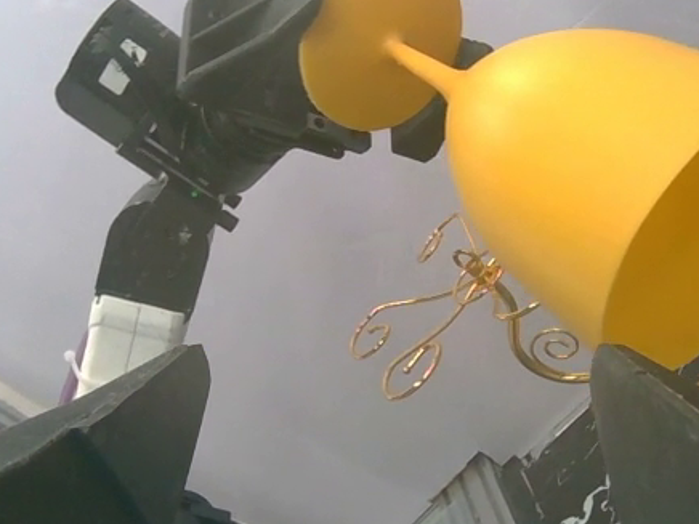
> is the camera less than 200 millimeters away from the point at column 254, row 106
no
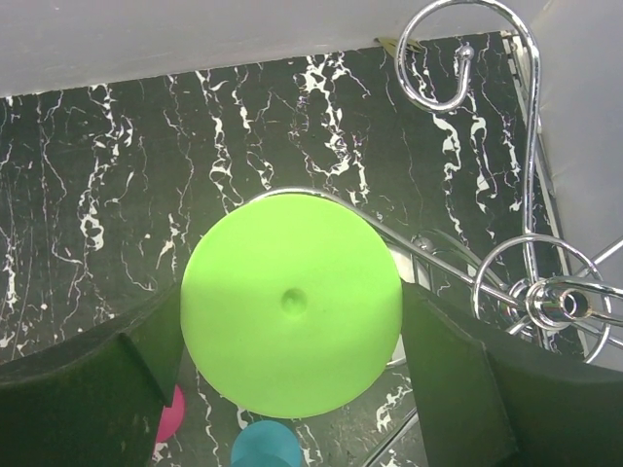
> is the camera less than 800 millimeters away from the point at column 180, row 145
yes
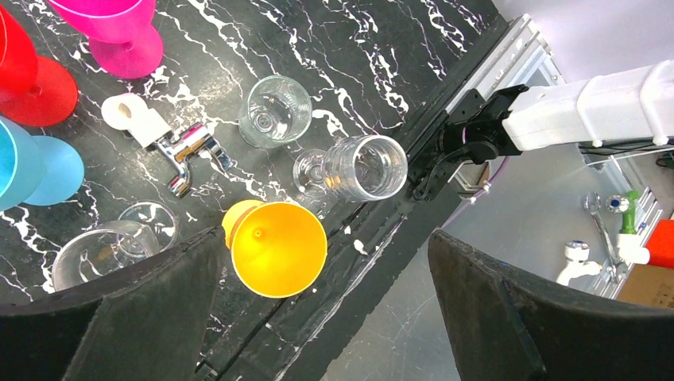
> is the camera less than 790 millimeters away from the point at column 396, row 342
yes
